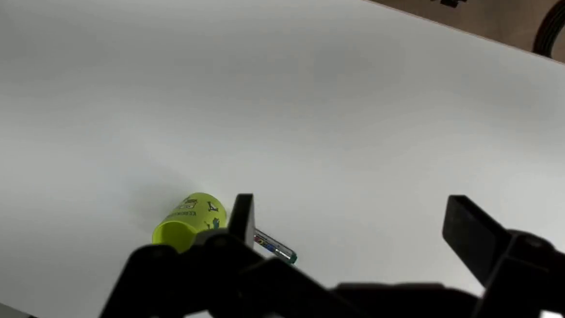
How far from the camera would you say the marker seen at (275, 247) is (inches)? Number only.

23.8

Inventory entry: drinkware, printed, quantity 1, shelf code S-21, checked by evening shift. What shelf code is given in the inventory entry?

The shelf code is S-21.

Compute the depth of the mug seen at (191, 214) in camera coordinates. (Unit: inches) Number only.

21.1

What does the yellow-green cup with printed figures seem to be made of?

Ceramic or hard plastic

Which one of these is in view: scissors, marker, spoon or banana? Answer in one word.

Marker

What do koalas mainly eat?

Eucalyptus leaves

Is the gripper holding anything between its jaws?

No, the gripper is open with nothing between its jaws.

